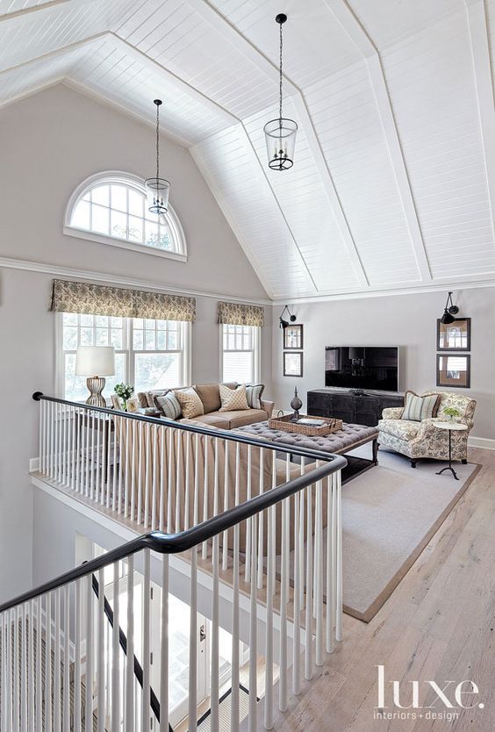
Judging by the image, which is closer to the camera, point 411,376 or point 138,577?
point 138,577

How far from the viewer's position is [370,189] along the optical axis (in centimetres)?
562

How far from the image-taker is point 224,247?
7.31 metres

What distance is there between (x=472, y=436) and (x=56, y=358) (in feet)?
20.4

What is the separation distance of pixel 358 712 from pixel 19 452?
14.0 ft

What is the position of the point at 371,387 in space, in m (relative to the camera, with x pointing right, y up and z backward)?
(2.24, -0.39, -7.07)

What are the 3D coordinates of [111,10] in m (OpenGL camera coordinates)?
(-1.23, 3.20, -3.53)

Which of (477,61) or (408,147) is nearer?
(477,61)

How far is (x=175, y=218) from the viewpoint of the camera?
21.0ft

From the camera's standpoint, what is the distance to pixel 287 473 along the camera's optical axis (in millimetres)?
2361

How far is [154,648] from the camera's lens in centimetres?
430

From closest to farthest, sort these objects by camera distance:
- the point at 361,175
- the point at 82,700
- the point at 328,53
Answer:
1. the point at 82,700
2. the point at 328,53
3. the point at 361,175

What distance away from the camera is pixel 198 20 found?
12.7 ft

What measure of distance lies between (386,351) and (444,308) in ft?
3.77

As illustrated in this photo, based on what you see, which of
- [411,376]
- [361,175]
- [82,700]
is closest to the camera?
[82,700]

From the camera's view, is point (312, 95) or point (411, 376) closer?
point (312, 95)

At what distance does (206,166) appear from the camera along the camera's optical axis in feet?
22.0

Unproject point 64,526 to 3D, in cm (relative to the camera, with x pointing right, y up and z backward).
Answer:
(-195, -171, -418)

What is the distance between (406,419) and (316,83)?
4.66 meters

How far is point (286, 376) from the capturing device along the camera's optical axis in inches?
333

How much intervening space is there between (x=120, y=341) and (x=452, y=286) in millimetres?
5268

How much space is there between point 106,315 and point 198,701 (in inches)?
190

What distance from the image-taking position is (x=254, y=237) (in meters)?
7.42
